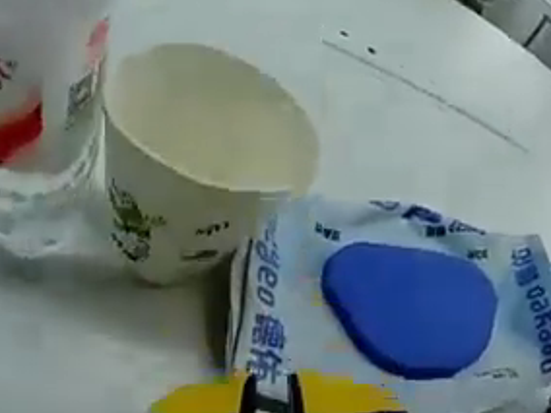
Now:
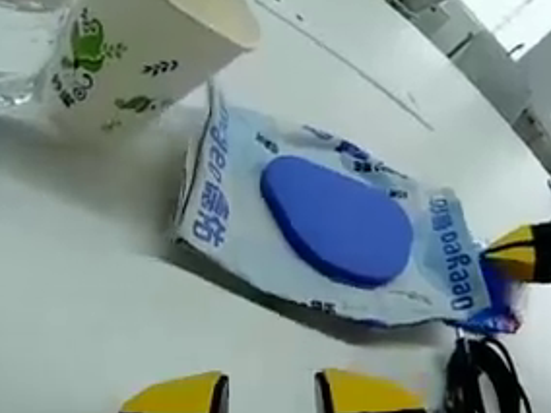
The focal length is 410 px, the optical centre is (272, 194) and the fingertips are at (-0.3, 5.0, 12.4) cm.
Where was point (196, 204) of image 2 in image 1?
[248, 342]
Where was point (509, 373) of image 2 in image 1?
out of view
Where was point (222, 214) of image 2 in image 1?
[277, 344]
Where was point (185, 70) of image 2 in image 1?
[238, 227]
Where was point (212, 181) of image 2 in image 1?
[263, 310]
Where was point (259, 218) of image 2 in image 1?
[322, 327]
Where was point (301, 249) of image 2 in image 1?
[371, 353]
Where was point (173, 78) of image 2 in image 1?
[229, 233]
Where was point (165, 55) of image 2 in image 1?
[214, 219]
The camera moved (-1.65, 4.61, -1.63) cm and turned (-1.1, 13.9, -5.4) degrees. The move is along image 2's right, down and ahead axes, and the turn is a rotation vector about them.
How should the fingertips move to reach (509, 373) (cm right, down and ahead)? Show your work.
Match in image 1: out of view, so can't triangulate
Depth by eye: about 27.5 cm
Right of the camera: about 19.7 cm
Down from the camera: about 14.9 cm
Offset = (right, down, depth) - fingertips = (19.7, 14.9, 27.5) - (-0.3, 5.0, 12.4) = (20.0, 9.9, 15.1) cm
Is that point where the fingertips would close? no
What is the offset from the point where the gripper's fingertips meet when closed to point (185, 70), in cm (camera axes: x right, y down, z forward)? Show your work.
Match in image 1: (238, 227)
Lens distortion: small
With the camera's turn undone = (238, 227) rotated by (1.1, -13.9, 5.4) degrees = (131, 212)
Parallax in y = 212 - 70 = 142 px
Pixels from centre = 212 - 194 = 18 px
Depth = (focal length * move down - pixels from centre * move ahead) / parallax = (410 * 4.61 - 18 * (-1.63)) / 142 = (1890.1 - (-29.34)) / 142 = 1919.44 / 142 = 13.5 cm
Right of the camera: about -3.0 cm
Down from the camera: about -4.3 cm
Offset = (right, down, depth) - fingertips = (-3.0, -4.3, 13.5) - (-0.3, 5.0, 12.4) = (-2.7, -9.3, 1.1) cm
Is that point where the fingertips would close? no
